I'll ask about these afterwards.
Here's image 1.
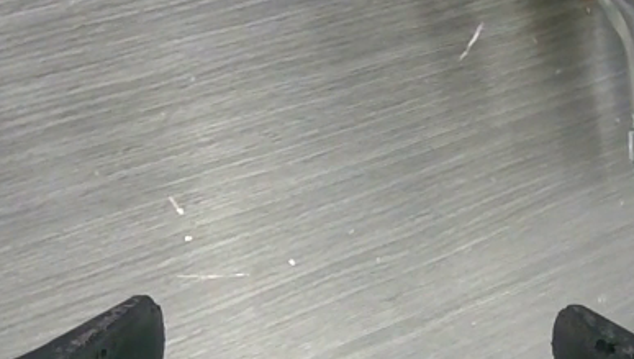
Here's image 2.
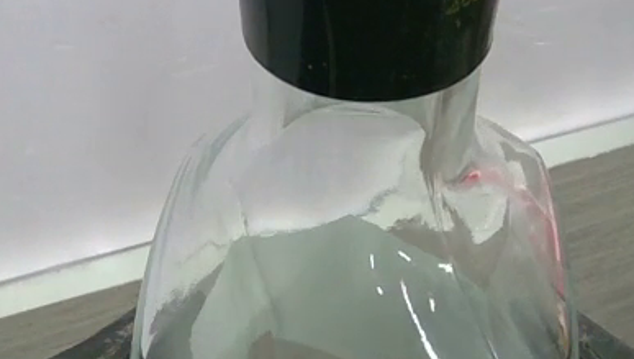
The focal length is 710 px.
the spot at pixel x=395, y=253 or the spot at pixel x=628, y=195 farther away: the spot at pixel x=628, y=195
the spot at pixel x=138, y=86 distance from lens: 30.1 cm
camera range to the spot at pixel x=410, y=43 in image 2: 6.8 cm
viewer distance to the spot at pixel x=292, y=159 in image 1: 37.6 cm
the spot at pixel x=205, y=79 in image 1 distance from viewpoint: 36.1 cm
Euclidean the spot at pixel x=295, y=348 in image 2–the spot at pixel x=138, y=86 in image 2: 23.4 cm
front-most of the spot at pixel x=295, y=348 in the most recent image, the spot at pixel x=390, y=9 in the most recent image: the spot at pixel x=390, y=9 in the most recent image
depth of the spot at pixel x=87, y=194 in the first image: 34.8 cm
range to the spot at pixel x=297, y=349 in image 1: 38.3 cm
